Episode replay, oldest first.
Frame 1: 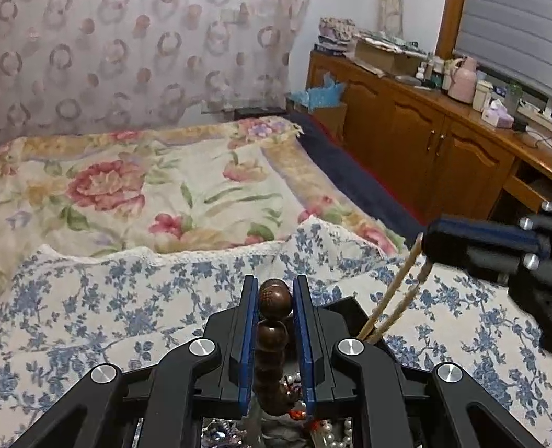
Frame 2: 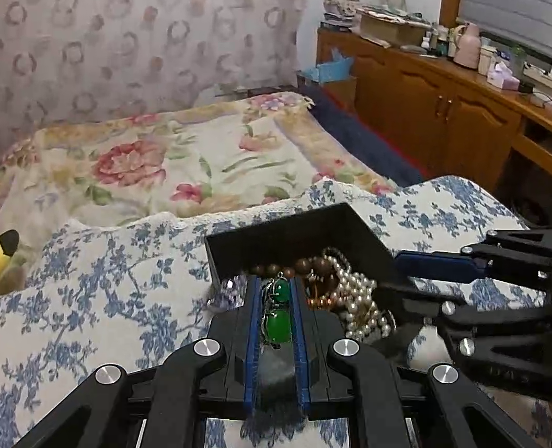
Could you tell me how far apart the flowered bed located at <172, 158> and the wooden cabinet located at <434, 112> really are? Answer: 119.6 cm
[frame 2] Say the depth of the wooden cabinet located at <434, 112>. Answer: 134.4 cm
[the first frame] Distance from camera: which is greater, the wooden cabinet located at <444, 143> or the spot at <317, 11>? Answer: The spot at <317, 11>
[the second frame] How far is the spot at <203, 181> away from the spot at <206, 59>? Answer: 129.0 cm
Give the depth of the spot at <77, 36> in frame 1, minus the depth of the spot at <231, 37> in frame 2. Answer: -46.3 cm
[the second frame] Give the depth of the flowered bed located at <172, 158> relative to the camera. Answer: 97.6 cm
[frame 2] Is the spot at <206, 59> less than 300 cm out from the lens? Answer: Yes
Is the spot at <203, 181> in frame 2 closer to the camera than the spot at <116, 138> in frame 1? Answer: Yes
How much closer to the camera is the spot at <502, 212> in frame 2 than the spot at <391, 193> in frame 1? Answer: 64.2 cm
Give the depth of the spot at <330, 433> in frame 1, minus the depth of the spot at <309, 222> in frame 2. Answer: -8.1 cm
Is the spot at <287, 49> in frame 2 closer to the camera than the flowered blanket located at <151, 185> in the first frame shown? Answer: No
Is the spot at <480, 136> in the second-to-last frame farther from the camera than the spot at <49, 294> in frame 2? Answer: Yes
